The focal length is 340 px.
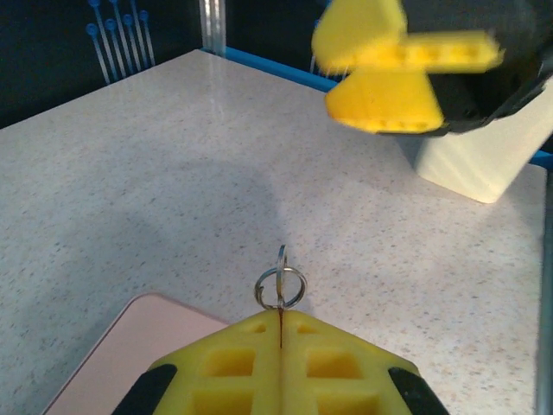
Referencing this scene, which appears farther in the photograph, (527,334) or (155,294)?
(527,334)

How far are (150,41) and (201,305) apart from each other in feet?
1.882

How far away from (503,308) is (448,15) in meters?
0.328

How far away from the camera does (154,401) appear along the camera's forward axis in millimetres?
54

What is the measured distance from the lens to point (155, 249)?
353mm

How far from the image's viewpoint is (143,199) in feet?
1.322

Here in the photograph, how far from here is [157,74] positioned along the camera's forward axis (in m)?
0.642

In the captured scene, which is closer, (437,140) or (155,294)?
(155,294)

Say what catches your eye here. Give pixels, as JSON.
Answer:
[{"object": "thin metal key", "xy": [280, 287]}]

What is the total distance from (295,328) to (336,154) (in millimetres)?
439

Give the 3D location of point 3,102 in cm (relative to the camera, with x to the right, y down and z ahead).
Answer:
(-40.6, -15.5, 49.4)

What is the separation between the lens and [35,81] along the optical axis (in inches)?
20.41

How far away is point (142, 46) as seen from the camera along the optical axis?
0.649 meters

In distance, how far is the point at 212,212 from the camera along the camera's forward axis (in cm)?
39.6

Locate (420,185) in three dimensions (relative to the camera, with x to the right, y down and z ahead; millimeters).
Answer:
(197, -30, 459)

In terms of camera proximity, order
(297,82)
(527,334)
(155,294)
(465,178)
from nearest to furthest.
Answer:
(155,294) < (527,334) < (465,178) < (297,82)

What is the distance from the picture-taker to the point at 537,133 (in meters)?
0.360

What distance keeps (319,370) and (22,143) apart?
54.5 cm
